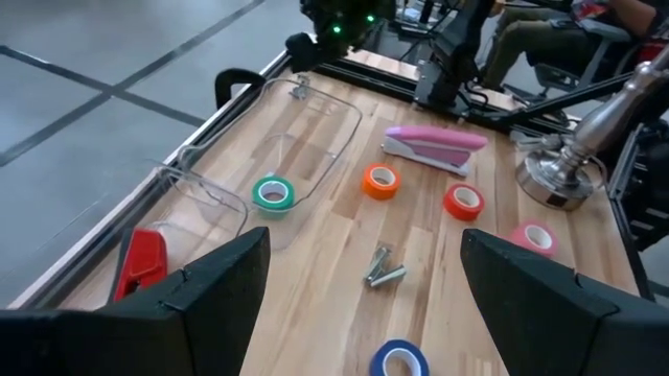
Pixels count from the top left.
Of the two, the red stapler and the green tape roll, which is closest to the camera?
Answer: The red stapler
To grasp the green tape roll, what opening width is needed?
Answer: 58 millimeters
